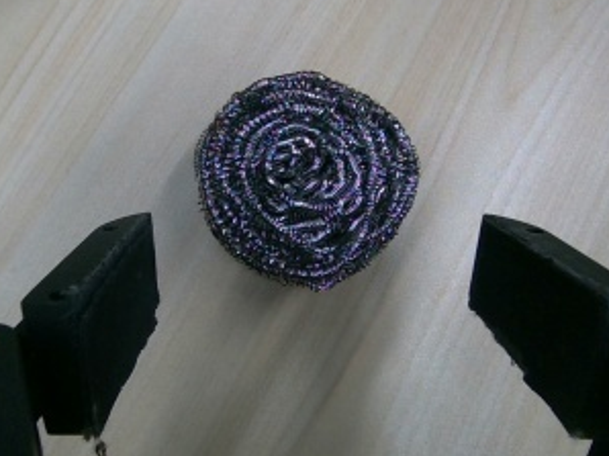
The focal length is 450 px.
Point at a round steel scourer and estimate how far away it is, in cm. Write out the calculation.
Position in the image: (307, 166)
Edges: (215, 116), (389, 238)
Apparent size = sqrt((389 - 215)^2 + (238 - 116)^2) = 213 px
True size: about 5.5 cm
Distance = focal length * true size / apparent size = 450 * 5.5 / 213 = 11.6 cm
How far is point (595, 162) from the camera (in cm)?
15.1
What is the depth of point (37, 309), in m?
0.065
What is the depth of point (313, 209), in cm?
10.6
